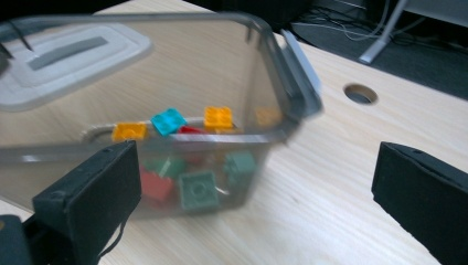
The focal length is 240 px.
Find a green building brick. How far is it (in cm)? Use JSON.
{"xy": [197, 183], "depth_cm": 17.9}
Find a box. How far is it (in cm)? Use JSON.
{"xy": [123, 73], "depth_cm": 26.0}
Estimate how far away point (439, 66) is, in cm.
157.7
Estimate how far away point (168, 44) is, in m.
0.244
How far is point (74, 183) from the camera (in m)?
0.058
